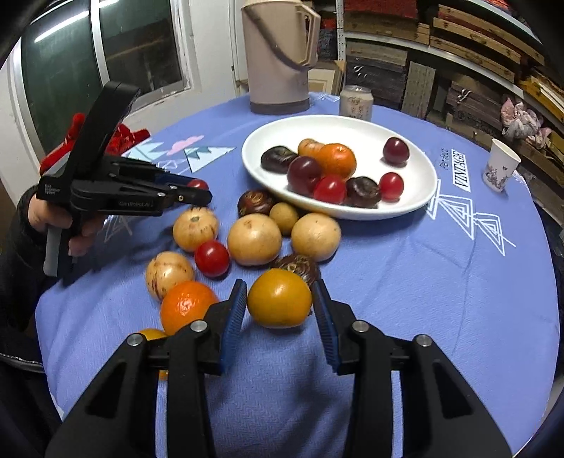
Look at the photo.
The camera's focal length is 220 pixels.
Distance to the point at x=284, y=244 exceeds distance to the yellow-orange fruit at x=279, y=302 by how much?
9.1 centimetres.
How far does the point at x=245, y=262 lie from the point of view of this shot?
17.2 centimetres.
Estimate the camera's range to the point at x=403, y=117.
44.3 centimetres.
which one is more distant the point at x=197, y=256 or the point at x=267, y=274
The point at x=197, y=256.
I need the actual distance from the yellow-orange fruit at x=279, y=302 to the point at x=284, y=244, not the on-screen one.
9.4 centimetres.
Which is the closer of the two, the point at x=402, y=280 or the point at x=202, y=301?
The point at x=202, y=301.
